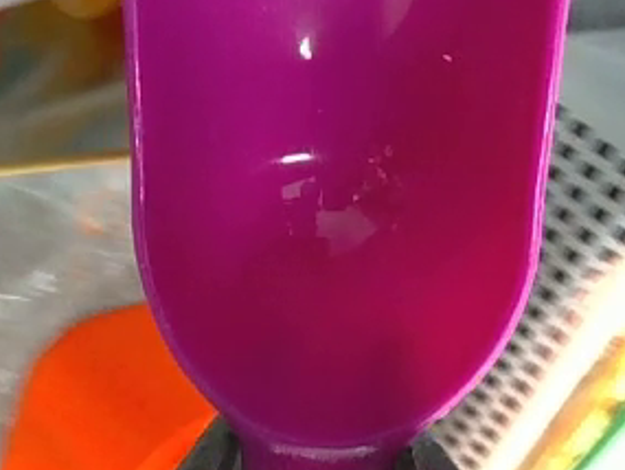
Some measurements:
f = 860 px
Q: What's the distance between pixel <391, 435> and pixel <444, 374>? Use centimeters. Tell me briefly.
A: The 3D distance between pixel <391, 435> and pixel <444, 374> comes to 1.1 cm.
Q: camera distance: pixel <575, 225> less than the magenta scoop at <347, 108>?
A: No
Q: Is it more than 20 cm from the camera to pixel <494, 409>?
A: Yes
